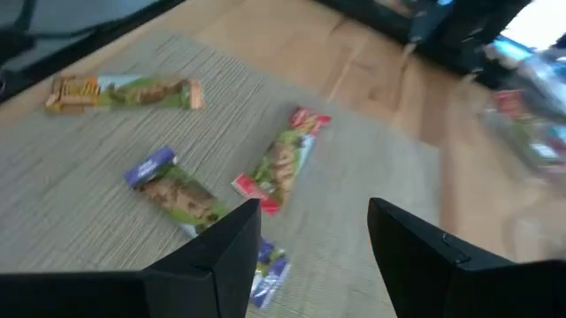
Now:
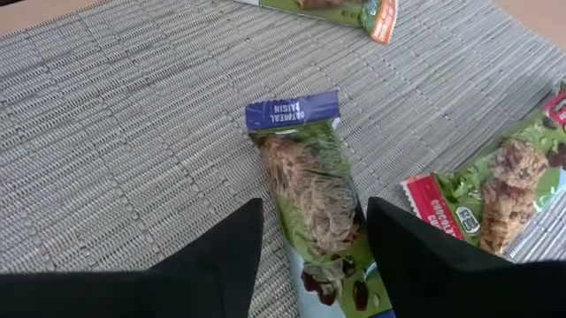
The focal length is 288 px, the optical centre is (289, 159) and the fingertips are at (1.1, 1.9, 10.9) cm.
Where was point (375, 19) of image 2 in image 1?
[190, 98]
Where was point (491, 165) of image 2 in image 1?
[269, 158]
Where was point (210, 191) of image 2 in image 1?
[127, 228]
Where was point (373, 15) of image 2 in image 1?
[188, 96]
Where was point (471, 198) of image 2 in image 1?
[265, 176]
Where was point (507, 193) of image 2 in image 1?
[278, 168]
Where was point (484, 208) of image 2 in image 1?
[271, 178]
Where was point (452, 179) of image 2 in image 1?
[254, 171]
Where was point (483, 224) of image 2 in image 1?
[274, 186]
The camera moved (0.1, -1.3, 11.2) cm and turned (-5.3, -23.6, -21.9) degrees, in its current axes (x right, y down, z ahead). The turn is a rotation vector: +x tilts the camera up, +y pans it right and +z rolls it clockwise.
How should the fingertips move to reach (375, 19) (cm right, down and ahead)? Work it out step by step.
In image 1: (190, 98)
Lens distortion: small
Corrected for the turn = (190, 98) rotated by (5.3, 23.6, 21.9) degrees = (343, 62)
Parallax in y = 62 - 19 = 43 px
Pixels from centre = 62 - 159 = -97 px
Depth = (focal length * move down - pixels from centre * move ahead) / parallax = (288 * (-1.3) - (-97) * 11.2) / 43 = (-374.4 - (-1086.4)) / 43 = 712 / 43 = 16.6 cm
Right of the camera = (x - centre x) * depth / focal length = (375 - 289) * 16.6 / 288 = 5.0 cm
Down from the camera = (y - centre y) * depth / focal length = (19 - 159) * 16.6 / 288 = -8.1 cm
From the fingertips = (right, down, depth) - fingertips = (5.0, -8.1, 16.6) - (1.1, 1.9, 10.9) = (3.9, -10.0, 5.7) cm
Between the fingers? no
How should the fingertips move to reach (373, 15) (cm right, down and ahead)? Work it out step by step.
In image 1: (188, 96)
Lens distortion: small
Corrected for the turn = (188, 96) rotated by (5.3, 23.6, 21.9) degrees = (342, 60)
Parallax in y = 60 - 15 = 45 px
Pixels from centre = 60 - 159 = -99 px
Depth = (focal length * move down - pixels from centre * move ahead) / parallax = (288 * (-1.3) - (-99) * 11.2) / 45 = (-374.4 - (-1108.8)) / 45 = 734.4 / 45 = 16.3 cm
Right of the camera ~ 4.9 cm
Down from the camera ~ -8.2 cm
From the fingertips = (right, down, depth) - fingertips = (4.9, -8.2, 16.3) - (1.1, 1.9, 10.9) = (3.8, -10.1, 5.4) cm
Between the fingers? no
